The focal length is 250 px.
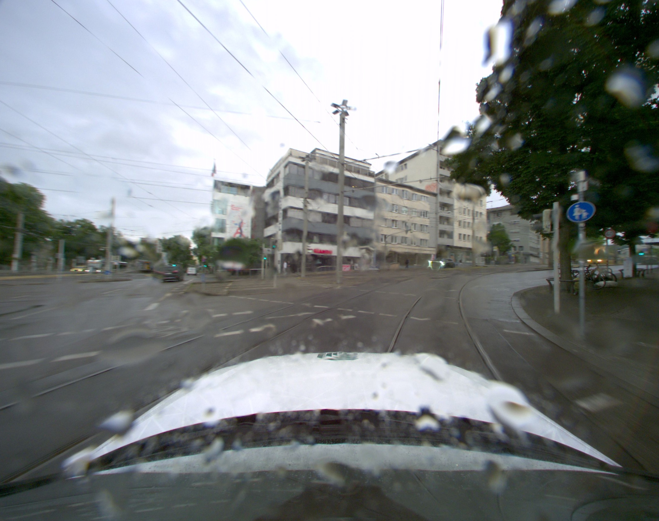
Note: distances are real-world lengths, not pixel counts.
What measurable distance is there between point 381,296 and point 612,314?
653 cm

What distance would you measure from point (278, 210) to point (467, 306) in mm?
32346

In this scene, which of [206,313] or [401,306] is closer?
[206,313]

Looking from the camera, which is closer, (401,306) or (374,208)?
(401,306)

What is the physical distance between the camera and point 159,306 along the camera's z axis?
29.2 ft

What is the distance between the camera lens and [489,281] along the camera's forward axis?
621 inches

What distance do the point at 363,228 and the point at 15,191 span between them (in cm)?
7115

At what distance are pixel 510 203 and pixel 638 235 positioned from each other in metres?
12.1

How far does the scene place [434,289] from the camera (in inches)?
487

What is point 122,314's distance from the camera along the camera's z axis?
7.36 metres

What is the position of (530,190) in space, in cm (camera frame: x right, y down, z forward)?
(938, -323, 1176)

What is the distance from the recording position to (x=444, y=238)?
49.0 m

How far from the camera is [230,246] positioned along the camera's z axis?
35103 millimetres

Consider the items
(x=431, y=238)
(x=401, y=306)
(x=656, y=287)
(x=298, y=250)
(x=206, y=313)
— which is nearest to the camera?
(x=206, y=313)

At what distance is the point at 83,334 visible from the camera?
5.55 m

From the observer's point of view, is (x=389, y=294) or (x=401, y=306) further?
(x=389, y=294)

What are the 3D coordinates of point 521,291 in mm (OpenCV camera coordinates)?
(7989, 1358, 10504)

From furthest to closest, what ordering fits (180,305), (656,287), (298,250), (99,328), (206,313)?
1. (298,250)
2. (656,287)
3. (180,305)
4. (206,313)
5. (99,328)

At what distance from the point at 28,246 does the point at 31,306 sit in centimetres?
7897

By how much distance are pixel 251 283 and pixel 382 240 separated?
108ft

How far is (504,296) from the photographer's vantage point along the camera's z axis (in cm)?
1004

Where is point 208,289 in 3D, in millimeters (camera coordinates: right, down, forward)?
(-6934, 1686, 13657)

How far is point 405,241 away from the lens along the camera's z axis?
4926 centimetres
